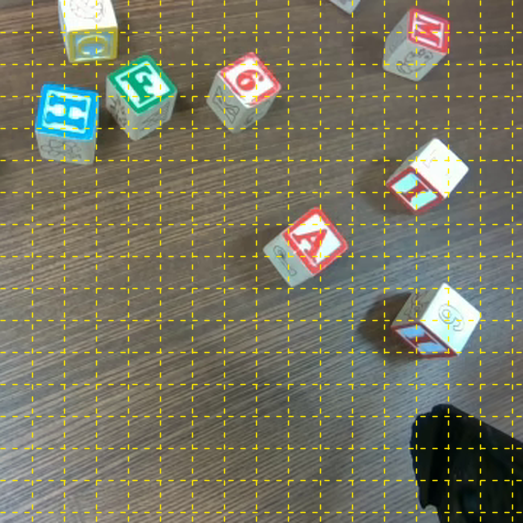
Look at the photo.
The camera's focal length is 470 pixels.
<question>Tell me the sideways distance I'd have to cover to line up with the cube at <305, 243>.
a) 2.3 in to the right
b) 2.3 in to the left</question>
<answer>a</answer>
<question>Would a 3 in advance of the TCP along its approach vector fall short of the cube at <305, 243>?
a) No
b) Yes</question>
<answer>b</answer>
